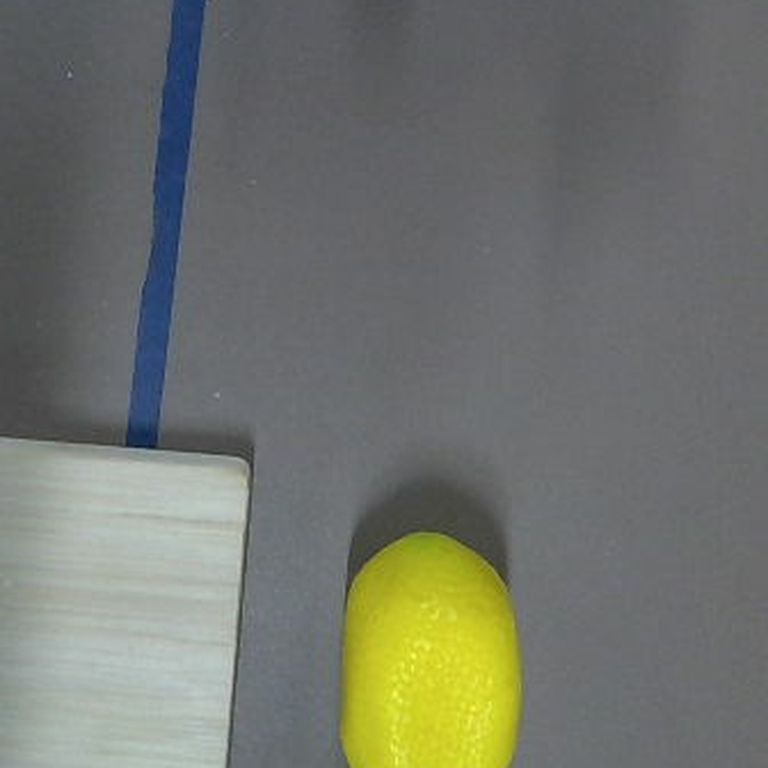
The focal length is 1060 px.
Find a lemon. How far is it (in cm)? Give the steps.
Position in the image: (430, 652)
Edge pixels: (342, 677), (518, 682)
Span in pixels = √((518 - 342)² + (682 - 677)²) = 176 px
Actual span ≈ 5.0 cm
Distance from the camera = focal length × actual span / span in pixels = 1060 × 5.0 / 176 = 30.1 cm
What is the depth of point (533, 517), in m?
0.339
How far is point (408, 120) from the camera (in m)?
0.329
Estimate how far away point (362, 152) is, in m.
0.329
